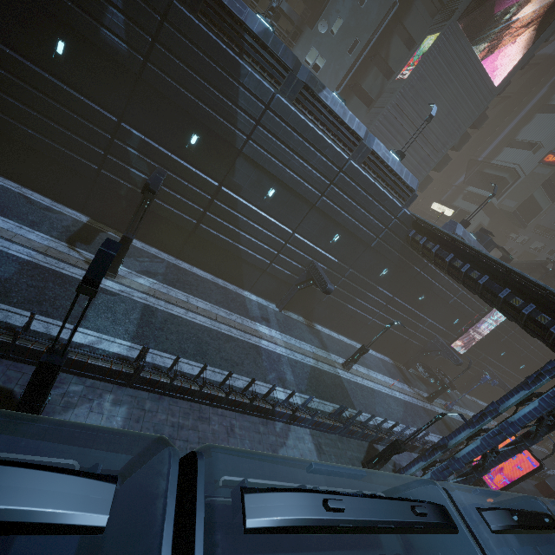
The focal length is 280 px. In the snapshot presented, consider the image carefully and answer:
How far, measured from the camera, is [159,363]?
11.6 meters

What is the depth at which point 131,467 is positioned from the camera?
324 inches

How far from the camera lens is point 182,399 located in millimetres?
10969

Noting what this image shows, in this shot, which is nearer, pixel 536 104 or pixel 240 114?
pixel 240 114

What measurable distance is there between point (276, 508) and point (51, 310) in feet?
35.5

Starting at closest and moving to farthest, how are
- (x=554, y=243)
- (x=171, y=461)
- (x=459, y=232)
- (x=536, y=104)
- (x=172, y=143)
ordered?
(x=171, y=461)
(x=172, y=143)
(x=459, y=232)
(x=536, y=104)
(x=554, y=243)

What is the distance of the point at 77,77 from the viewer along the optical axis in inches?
529

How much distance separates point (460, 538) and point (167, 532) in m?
8.26

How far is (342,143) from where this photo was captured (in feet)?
58.4

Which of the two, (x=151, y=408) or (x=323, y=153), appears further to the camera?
(x=323, y=153)

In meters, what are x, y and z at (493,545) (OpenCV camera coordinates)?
(8.20, 10.14, 10.52)

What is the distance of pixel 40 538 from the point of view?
4.10m

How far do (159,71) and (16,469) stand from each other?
16691 mm

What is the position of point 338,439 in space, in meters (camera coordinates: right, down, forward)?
(3.27, 8.64, 14.82)

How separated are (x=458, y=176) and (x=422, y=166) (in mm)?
27270

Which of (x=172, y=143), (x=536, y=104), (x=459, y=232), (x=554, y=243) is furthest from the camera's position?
(x=554, y=243)

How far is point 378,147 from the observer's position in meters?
18.7

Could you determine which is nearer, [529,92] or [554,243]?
[529,92]

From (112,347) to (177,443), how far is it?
176 inches

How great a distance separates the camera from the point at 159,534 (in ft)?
12.3

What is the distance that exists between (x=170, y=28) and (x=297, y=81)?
6652 millimetres

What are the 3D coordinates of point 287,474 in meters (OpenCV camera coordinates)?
(0.40, 7.99, 11.24)

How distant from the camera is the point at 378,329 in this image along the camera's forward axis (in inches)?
1069
